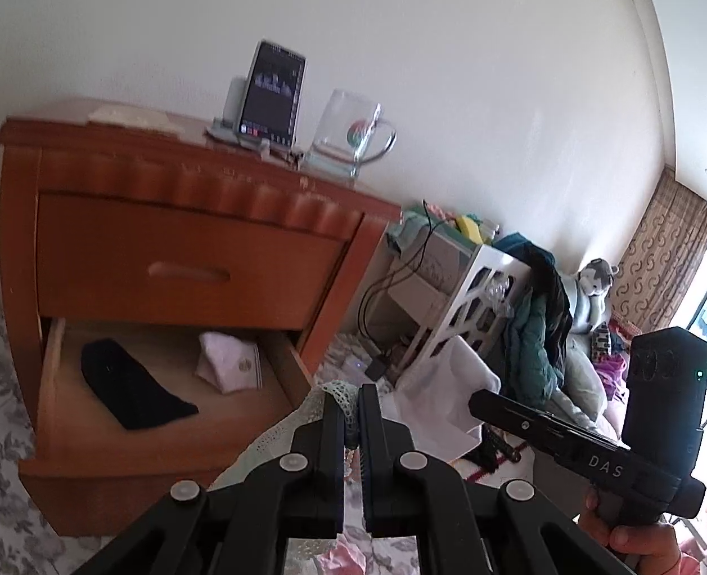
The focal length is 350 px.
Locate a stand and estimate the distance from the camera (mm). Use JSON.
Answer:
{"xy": [234, 103], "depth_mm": 347}

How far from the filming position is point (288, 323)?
48.1 cm

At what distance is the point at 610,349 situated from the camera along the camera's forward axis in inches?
74.59

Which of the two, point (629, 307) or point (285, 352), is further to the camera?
point (629, 307)

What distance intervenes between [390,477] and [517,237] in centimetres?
137.0

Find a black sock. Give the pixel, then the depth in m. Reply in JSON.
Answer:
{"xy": [134, 386], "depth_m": 0.363}

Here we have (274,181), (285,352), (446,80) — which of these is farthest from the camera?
(446,80)

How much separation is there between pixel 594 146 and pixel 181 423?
1995 mm

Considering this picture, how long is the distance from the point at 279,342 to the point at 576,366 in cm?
148.7

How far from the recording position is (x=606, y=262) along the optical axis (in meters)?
1.64

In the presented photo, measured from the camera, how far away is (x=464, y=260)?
82.3cm

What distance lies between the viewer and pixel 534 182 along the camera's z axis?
123.2 centimetres

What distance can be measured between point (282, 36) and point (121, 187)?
0.51 metres

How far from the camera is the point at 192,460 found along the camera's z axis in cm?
24.5

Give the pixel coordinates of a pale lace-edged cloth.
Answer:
(280,437)

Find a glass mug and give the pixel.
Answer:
[353,133]

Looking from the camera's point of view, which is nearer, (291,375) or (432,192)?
(291,375)

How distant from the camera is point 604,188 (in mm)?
1668

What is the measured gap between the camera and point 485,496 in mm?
65

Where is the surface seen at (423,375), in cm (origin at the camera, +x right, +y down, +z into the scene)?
(4.6, 5.7, 21.6)

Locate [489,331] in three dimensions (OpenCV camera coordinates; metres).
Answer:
(0.447, 0.140, 1.067)
